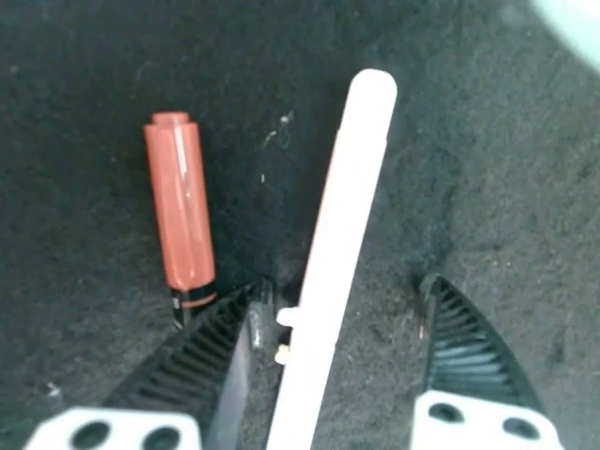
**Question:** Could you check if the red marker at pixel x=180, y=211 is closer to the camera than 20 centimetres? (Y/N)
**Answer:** Y.

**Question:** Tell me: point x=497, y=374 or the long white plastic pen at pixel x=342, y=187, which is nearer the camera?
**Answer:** Point x=497, y=374.

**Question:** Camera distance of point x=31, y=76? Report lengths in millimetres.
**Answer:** 101 millimetres.

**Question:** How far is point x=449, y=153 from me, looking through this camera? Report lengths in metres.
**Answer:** 0.120 metres.

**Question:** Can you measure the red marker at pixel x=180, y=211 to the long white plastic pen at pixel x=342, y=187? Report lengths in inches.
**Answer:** 1.6 inches.

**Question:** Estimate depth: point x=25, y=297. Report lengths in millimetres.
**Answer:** 115 millimetres.

